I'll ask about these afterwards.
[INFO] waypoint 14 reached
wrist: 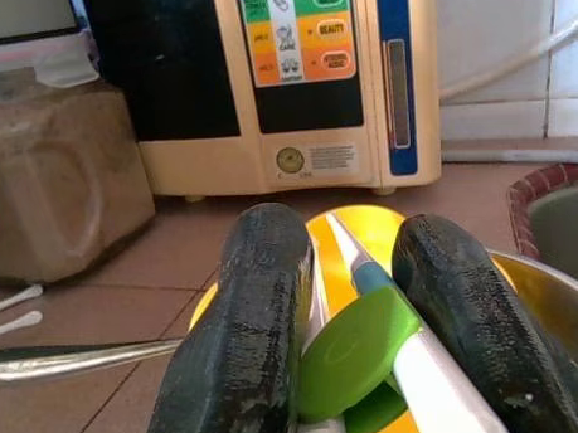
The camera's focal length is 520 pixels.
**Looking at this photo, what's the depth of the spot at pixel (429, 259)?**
76 millimetres

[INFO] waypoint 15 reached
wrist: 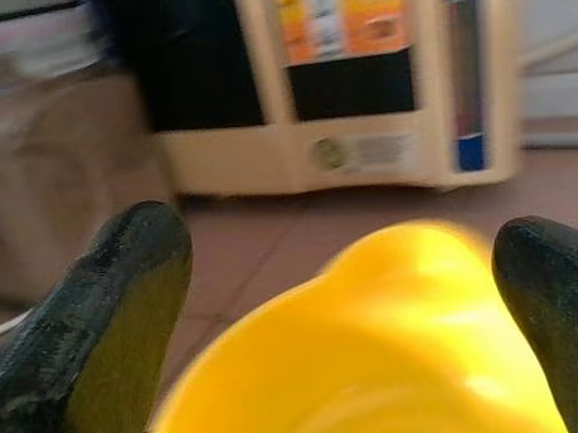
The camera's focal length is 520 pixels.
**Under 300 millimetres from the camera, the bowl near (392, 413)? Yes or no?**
yes

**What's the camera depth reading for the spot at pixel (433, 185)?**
282 millimetres

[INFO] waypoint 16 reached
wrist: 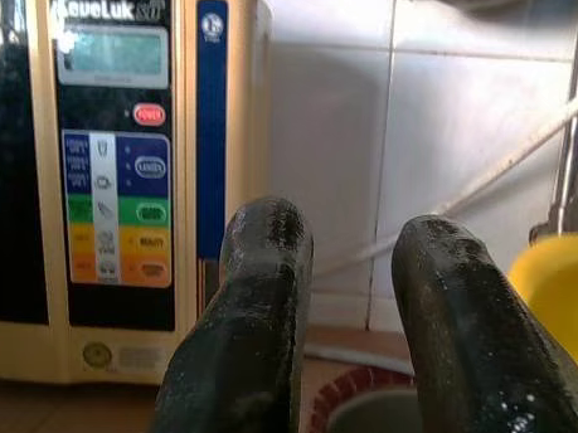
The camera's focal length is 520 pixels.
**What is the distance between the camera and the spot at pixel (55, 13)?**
314 millimetres

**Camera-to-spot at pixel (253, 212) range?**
102 millimetres

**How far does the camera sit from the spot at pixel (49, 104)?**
325 millimetres

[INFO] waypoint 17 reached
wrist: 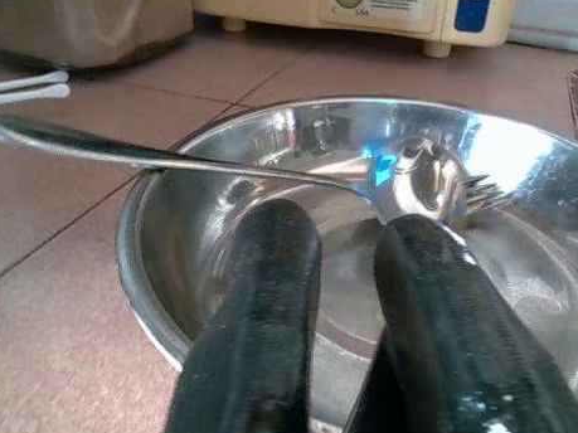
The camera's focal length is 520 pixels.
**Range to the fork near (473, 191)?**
195 millimetres

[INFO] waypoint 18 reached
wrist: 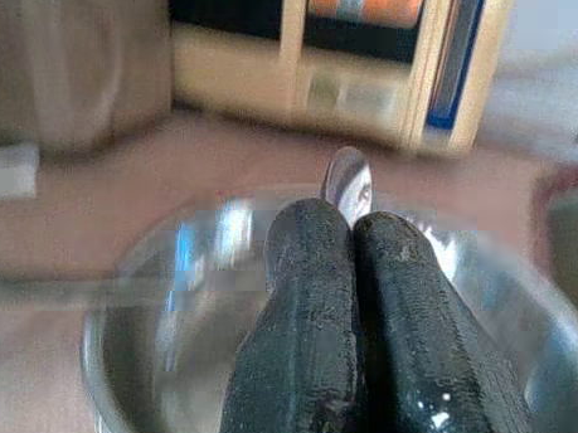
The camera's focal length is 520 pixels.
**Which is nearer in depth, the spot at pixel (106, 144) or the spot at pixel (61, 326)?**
the spot at pixel (61, 326)

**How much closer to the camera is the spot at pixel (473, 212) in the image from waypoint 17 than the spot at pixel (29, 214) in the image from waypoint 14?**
108 millimetres

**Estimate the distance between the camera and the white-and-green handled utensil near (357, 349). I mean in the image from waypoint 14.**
70 millimetres

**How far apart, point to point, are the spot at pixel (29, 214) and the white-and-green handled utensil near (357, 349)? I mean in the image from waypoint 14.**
280 millimetres

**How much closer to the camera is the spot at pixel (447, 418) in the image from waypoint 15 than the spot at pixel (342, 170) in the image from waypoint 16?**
344 millimetres

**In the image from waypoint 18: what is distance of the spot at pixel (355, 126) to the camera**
339 millimetres

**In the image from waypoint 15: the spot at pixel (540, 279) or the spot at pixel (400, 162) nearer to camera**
the spot at pixel (540, 279)

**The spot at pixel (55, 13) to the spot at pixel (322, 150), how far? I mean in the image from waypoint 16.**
253 millimetres

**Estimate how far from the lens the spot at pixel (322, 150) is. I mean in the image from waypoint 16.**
488 millimetres

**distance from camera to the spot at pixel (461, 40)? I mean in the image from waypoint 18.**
293 millimetres

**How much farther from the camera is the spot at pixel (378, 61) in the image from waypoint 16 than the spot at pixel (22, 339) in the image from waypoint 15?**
406 millimetres

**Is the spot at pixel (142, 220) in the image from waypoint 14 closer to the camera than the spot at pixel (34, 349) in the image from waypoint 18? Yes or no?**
no

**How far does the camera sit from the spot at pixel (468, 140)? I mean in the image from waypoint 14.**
478 millimetres

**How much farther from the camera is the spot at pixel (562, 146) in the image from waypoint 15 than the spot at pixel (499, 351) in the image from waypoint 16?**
281 millimetres

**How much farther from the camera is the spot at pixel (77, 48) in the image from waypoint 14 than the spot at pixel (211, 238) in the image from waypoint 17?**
137 millimetres

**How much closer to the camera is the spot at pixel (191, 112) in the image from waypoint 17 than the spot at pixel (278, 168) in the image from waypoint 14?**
82 millimetres

